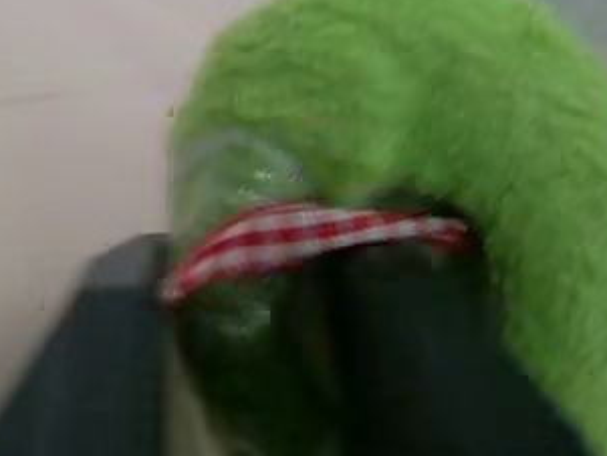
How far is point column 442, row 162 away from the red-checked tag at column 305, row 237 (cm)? roughly 1.8 cm
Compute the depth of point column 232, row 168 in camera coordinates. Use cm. The depth is 8.8 cm.
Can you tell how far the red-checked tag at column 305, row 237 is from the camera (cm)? I'd estimate 8.5 cm.
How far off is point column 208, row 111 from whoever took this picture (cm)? About 9.3 cm from the camera.
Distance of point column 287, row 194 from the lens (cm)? Roughly 8.8 cm.
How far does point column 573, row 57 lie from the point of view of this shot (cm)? Roughly 9.4 cm.
